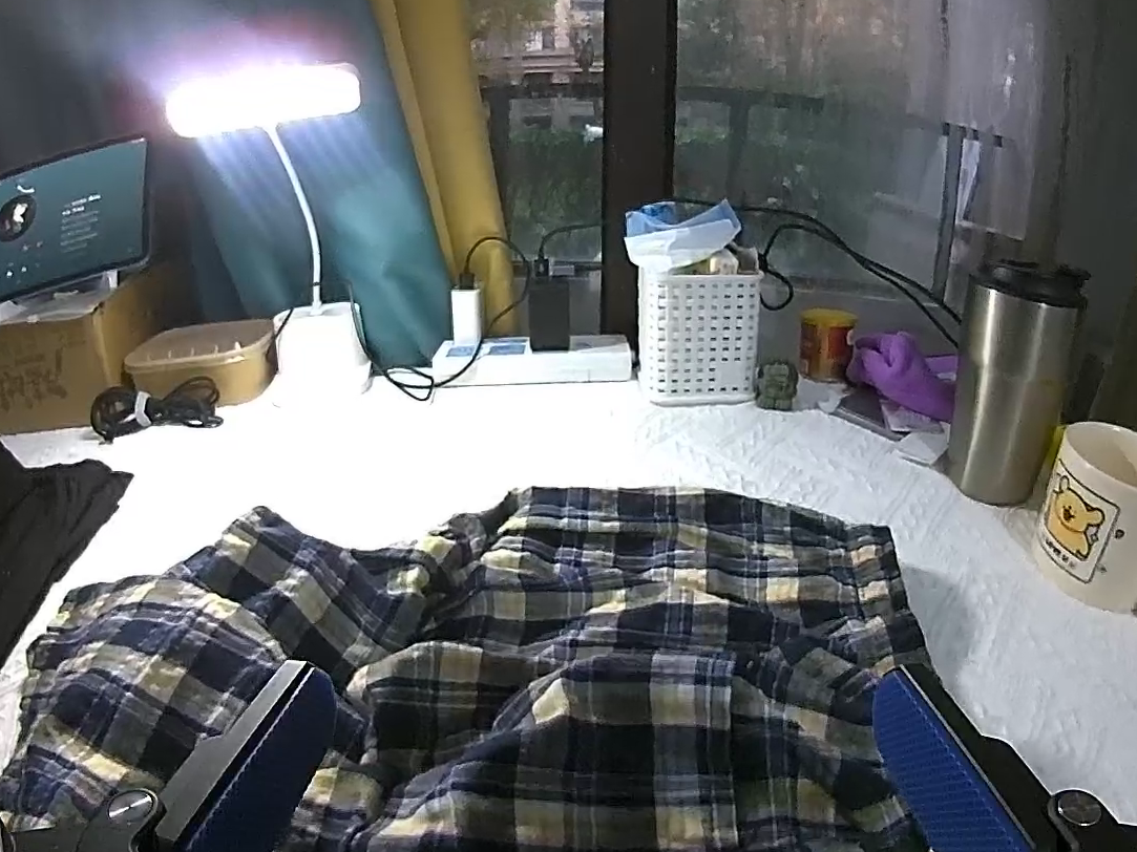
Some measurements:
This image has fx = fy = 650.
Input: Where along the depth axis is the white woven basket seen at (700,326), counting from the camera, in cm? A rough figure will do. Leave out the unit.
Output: 51
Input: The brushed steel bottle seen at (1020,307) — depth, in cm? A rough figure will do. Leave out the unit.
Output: 33
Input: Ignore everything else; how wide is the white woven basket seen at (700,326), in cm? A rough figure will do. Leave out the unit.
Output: 10
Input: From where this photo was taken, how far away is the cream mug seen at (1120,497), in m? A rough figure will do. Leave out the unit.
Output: 0.27
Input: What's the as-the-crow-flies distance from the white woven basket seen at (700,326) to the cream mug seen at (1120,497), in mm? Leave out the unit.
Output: 344
